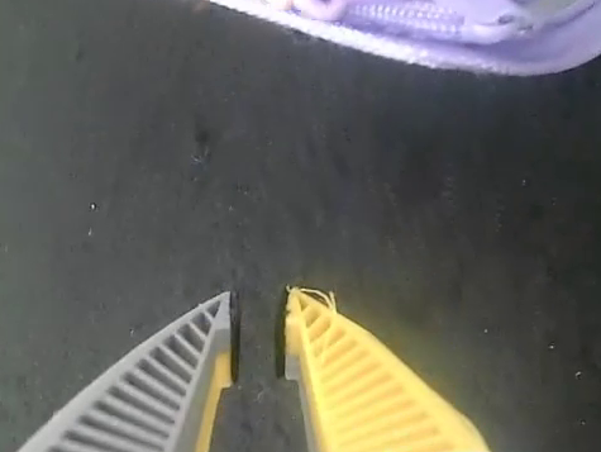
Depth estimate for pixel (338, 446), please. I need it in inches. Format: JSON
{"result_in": 3.5}
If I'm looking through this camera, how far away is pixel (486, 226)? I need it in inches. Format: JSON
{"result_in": 7.8}
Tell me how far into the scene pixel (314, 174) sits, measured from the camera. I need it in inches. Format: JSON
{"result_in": 9.3}
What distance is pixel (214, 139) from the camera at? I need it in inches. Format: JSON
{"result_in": 10.6}
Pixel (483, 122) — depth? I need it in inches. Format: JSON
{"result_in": 7.9}
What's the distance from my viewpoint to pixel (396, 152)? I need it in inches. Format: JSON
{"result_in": 8.6}
